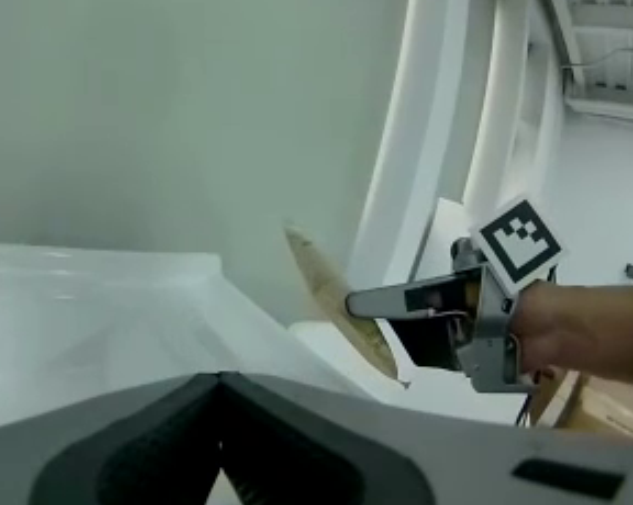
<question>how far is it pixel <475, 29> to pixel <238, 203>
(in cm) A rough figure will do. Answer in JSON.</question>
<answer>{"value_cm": 184}</answer>
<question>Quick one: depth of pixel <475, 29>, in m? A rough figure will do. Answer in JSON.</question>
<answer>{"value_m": 1.73}</answer>
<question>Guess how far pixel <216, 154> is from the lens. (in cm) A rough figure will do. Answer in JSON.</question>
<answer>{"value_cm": 84}</answer>
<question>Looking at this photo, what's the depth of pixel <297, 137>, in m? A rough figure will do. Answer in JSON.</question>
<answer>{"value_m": 1.03}</answer>
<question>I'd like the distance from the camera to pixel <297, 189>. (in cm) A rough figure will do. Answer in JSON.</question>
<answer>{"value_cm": 111}</answer>
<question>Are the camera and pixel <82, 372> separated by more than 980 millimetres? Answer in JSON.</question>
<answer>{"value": false}</answer>
